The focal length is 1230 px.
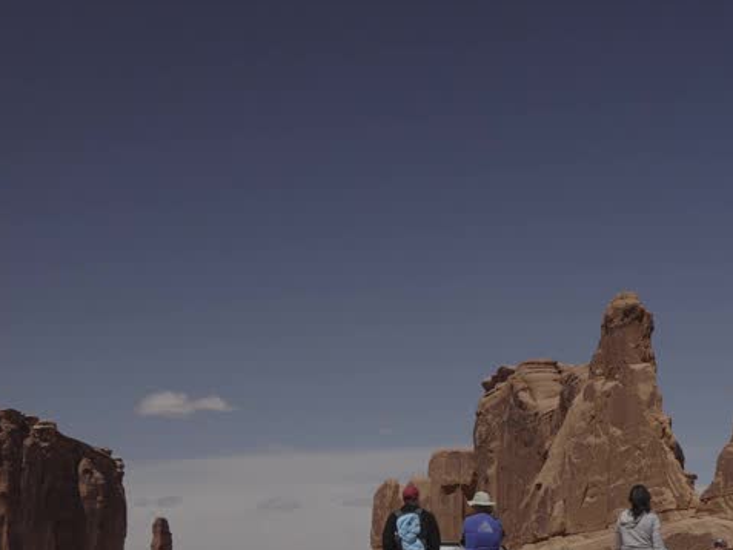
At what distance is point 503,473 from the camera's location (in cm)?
6649

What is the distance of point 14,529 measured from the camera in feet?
266

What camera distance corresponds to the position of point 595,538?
48188 millimetres

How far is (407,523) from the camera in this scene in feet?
51.4

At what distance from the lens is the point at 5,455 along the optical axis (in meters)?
82.5

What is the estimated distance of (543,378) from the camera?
220 feet

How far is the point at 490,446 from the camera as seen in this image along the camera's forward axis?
6914 cm

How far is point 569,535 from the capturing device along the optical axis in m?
52.5
